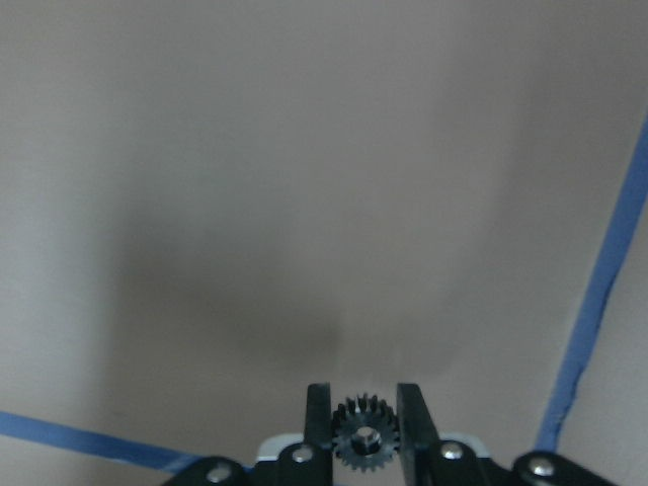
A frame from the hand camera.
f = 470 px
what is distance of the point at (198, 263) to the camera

17 cm

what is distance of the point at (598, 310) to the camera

18 cm

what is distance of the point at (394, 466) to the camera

19 cm

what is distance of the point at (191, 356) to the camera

18 cm

